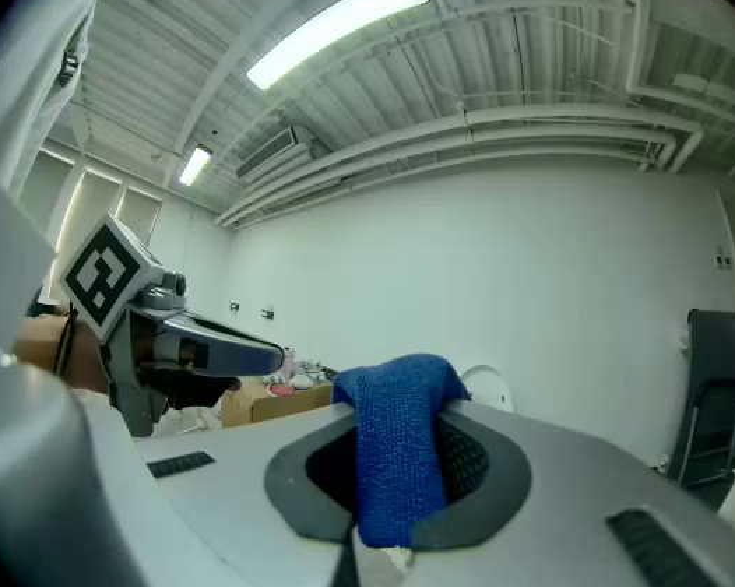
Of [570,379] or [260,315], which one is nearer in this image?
[570,379]

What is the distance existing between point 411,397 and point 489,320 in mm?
1394

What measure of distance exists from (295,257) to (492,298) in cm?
226.9

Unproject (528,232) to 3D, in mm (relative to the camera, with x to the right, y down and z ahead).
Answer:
(1095, -423, 1161)

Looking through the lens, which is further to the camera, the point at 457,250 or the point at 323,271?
the point at 323,271

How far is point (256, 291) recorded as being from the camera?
3066 millimetres

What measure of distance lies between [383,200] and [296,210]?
150.2 cm

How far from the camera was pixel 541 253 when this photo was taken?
1.093 meters

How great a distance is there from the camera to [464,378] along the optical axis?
1.187 metres

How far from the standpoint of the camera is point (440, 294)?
4.809ft

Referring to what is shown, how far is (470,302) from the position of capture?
1.330m

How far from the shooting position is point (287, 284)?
2.612 metres

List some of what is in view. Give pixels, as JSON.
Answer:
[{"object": "cloth", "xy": [398, 449]}]

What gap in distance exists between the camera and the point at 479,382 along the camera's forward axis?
113.5cm

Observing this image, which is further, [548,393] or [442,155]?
[442,155]

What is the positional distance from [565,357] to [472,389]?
1.998ft

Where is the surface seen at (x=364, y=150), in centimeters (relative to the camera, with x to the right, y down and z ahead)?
(-5.9, -119.6, 157.3)

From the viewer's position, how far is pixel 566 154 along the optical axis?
1027mm
